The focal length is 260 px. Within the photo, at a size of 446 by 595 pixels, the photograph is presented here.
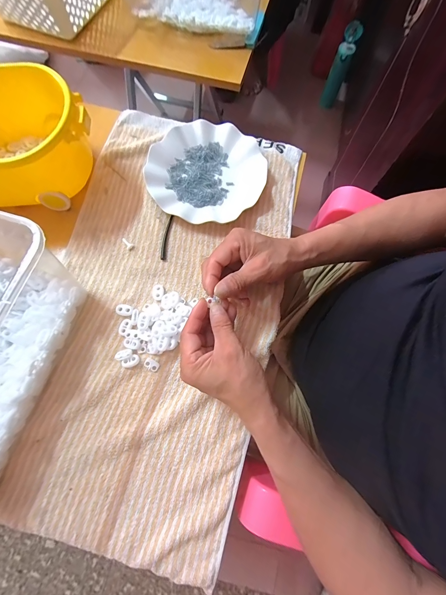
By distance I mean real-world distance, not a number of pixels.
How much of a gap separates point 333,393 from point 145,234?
339mm

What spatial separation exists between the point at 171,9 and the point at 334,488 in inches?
33.23

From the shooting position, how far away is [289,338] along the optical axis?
1.334 feet

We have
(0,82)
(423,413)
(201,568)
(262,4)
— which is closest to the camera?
(423,413)

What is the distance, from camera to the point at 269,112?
111.0 cm

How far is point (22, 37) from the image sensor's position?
1.705 feet

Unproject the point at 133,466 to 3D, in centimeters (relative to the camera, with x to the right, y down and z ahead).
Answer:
(-10.6, 19.8, 30.5)

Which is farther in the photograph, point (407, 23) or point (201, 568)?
point (407, 23)

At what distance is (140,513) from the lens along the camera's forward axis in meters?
0.293

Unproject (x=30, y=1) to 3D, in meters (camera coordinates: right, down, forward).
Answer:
(-0.347, -0.535, 0.472)

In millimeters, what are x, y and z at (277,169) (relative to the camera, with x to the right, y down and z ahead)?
(91, -212, 429)

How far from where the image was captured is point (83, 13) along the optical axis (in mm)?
515

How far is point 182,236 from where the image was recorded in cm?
39.1

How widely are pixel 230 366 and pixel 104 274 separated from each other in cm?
23.7

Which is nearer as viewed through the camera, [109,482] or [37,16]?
[109,482]

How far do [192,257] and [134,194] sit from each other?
14.5cm

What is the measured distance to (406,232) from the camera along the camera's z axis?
33.2 cm

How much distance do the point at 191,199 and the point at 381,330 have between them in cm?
31.6

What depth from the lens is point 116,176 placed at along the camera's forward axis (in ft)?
1.374

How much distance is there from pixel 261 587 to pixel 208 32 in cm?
128.6

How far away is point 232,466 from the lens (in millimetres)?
302

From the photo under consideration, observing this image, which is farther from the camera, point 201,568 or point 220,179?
point 220,179

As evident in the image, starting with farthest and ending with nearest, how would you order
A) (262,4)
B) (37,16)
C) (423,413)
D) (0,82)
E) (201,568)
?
(262,4), (37,16), (0,82), (201,568), (423,413)
